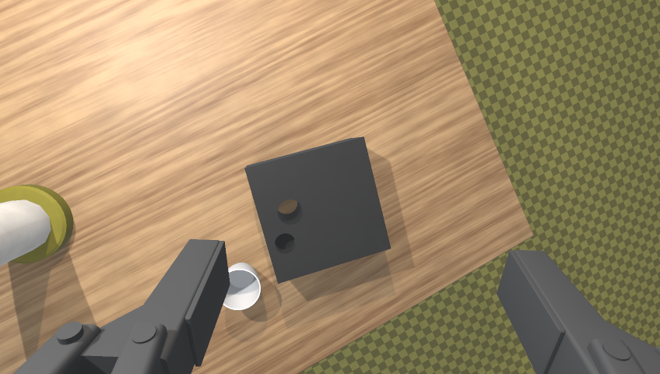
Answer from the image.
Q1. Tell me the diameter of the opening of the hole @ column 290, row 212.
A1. 0.03 m

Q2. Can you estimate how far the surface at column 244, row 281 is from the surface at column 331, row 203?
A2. 0.17 m

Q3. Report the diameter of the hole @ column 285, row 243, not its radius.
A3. 0.02 m

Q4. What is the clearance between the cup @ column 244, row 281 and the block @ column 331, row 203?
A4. 0.02 m

